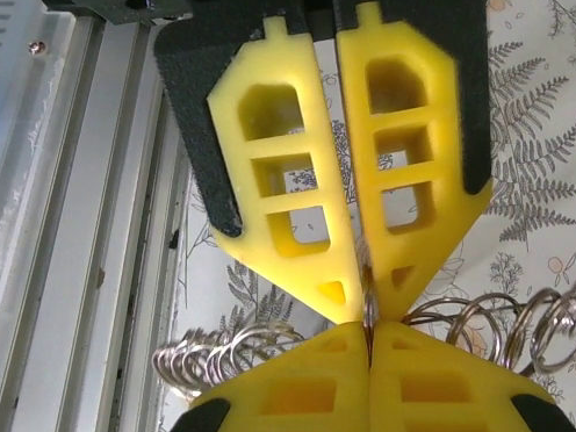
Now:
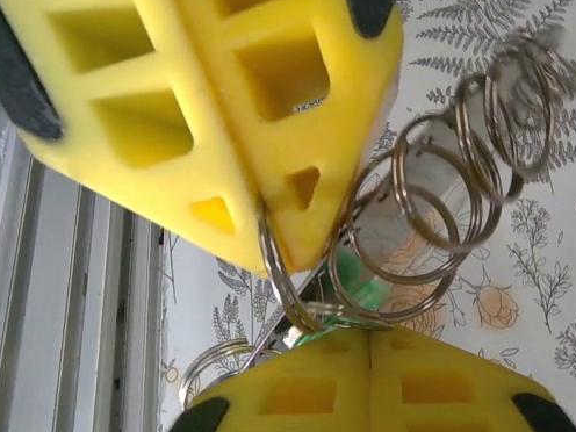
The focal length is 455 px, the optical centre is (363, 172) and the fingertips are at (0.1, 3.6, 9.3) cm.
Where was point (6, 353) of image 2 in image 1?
[20, 333]
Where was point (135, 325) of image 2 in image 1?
[142, 321]
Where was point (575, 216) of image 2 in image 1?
[543, 274]
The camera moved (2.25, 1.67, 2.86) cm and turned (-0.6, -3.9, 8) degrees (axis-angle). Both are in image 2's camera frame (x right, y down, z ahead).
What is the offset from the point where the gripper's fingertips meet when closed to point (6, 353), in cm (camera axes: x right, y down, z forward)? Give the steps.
Match in image 1: (20, 333)
Lens distortion: small
With the camera's turn undone = (20, 333) rotated by (0.6, 3.9, -8) degrees = (91, 362)
Parallax in x = 91 - 6 = 85 px
Pixels from centre = 91 - 363 = -272 px
Depth = (focal length × move right - pixels from centre × move ahead) / parallax = (455 × 2.25 - (-272) × 2.86) / 85 = (1023.75 - (-777.92)) / 85 = 1801.67 / 85 = 21.2 cm
Right of the camera ≈ -16.9 cm
Down from the camera ≈ 8.5 cm
Offset = (right, down, depth) - fingertips = (-16.9, 8.5, 21.2) - (0.1, 3.6, 9.3) = (-17.0, 4.9, 11.9) cm
If I closed now, would that point be between the fingertips? no
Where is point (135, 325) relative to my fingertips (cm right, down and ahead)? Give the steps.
Match in image 1: (142, 321)
Lens distortion: small
With the camera's turn undone = (142, 321) rotated by (0.6, 3.9, -8) degrees = (201, 338)
Parallax in x = 201 - 135 = 66 px
Pixels from centre = 201 - 363 = -162 px
Depth = (focal length × move right - pixels from centre × move ahead) / parallax = (455 × 2.25 - (-162) × 2.86) / 66 = (1023.75 - (-463.32)) / 66 = 1487.07 / 66 = 22.5 cm
Right of the camera ≈ -11.5 cm
Down from the camera ≈ 7.6 cm
Offset = (right, down, depth) - fingertips = (-11.5, 7.6, 22.5) - (0.1, 3.6, 9.3) = (-11.6, 4.0, 13.2) cm
If I closed now, would that point be between the fingertips? no
